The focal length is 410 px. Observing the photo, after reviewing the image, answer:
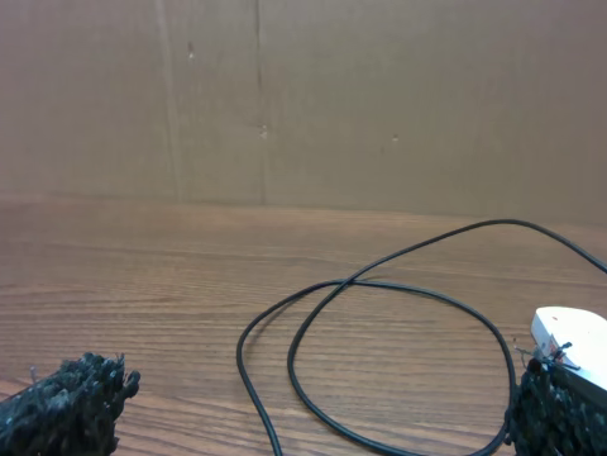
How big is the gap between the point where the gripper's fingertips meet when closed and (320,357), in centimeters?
27.3

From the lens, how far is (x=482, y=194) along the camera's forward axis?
1.946 ft

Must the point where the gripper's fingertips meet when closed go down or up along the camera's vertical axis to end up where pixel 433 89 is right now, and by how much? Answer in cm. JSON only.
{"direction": "up", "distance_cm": 22.2}

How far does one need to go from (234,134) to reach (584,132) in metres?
0.493

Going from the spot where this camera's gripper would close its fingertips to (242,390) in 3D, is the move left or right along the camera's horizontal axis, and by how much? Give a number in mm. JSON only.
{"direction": "left", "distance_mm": 53}

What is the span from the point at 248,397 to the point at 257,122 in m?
0.406

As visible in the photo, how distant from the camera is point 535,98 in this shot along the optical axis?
1.733 feet

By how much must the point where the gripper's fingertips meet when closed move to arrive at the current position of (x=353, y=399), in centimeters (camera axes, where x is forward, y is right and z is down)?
(22.0, 3.4, 9.8)

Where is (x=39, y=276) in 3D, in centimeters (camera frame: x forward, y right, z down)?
(48.1, -30.0, 5.6)

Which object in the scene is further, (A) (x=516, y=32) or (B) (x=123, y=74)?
(B) (x=123, y=74)

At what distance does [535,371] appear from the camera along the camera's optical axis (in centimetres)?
8.7

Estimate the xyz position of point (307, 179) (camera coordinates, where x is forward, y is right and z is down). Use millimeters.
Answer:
(630, 8, -75)

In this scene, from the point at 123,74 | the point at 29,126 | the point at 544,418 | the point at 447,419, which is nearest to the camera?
the point at 544,418

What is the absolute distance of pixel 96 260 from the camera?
0.511 meters

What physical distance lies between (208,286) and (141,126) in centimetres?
32.2

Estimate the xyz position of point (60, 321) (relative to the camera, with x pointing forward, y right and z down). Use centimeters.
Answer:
(40.7, -23.5, 9.0)

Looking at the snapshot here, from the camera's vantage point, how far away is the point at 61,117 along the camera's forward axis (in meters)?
0.657

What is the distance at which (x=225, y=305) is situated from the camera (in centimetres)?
42.4

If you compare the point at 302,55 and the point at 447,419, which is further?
the point at 302,55

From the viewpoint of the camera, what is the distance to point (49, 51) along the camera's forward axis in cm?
61.7

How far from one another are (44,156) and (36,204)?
0.082m

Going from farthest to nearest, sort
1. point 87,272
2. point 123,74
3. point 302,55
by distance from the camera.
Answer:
point 123,74, point 302,55, point 87,272

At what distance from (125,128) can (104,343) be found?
1.263 feet

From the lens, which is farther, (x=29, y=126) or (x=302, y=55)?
(x=29, y=126)

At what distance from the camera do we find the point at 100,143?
66.4cm

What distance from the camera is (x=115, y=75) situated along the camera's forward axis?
61.5 centimetres

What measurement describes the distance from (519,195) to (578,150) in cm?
9.7
